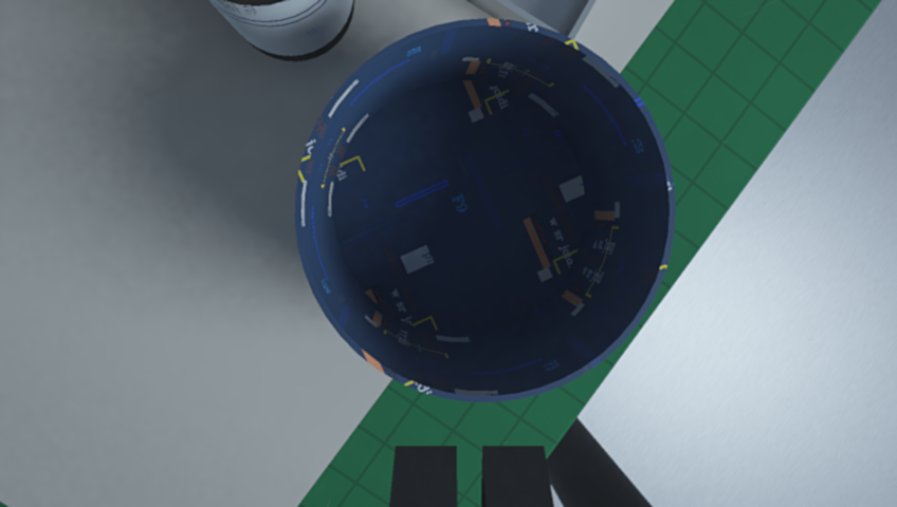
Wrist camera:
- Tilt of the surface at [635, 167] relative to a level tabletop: 89 degrees
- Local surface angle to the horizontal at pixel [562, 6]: 0 degrees
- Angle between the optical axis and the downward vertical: 7 degrees
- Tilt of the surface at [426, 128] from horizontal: 0 degrees
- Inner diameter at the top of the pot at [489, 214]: 13 cm
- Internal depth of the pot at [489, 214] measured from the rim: 10 cm
